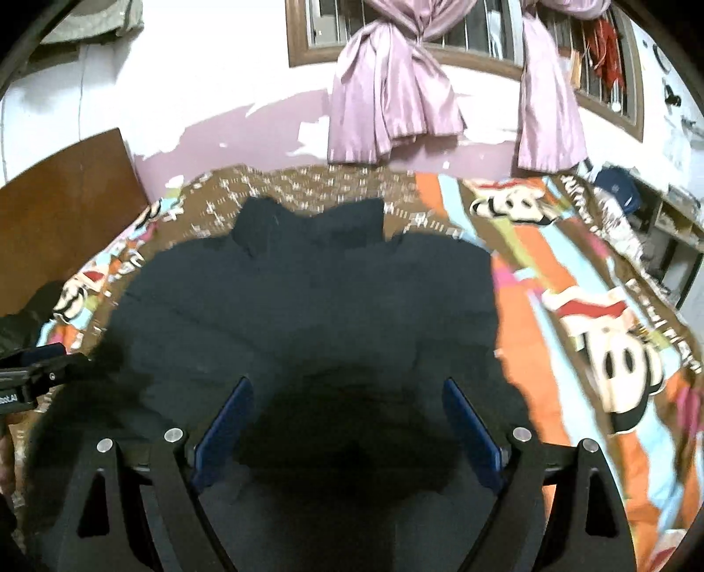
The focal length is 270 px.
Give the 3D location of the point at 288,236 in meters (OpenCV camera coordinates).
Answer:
(-0.084, -0.100, 0.370)

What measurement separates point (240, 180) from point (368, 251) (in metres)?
0.632

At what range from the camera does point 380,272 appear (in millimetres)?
294

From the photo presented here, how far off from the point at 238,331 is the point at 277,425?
116 millimetres

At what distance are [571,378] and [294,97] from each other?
1.142 m

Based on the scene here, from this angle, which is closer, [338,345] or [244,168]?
[338,345]

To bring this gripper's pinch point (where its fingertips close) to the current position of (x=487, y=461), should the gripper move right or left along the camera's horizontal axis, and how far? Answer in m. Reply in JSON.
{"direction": "right", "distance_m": 0.041}

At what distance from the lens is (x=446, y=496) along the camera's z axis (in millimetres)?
141

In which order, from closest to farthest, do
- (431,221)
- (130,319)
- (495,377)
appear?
1. (495,377)
2. (130,319)
3. (431,221)

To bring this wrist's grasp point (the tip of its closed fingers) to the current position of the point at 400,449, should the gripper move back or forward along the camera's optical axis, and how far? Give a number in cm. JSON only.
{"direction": "forward", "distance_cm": 3.6}

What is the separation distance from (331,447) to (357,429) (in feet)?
0.074

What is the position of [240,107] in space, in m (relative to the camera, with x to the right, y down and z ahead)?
(-0.432, -0.798, 0.806)

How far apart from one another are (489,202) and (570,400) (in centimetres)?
69.8

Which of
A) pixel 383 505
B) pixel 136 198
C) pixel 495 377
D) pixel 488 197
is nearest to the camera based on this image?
pixel 383 505

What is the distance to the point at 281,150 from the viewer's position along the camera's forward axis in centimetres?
94.0

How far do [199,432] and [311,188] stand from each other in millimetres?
817

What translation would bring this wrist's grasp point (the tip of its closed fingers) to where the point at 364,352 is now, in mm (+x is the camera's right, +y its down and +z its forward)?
(13, 3, 99)

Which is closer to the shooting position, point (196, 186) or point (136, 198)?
point (196, 186)

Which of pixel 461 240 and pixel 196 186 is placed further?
pixel 196 186

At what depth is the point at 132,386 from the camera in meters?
0.212

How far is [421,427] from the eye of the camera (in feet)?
0.577

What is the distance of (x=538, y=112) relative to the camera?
63.2 cm

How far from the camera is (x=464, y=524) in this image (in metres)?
0.124

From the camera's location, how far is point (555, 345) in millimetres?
262

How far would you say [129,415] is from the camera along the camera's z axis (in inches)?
7.42

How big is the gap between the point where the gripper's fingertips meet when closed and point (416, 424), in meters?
0.085

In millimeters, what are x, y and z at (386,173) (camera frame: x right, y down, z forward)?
(121, -409, 759)
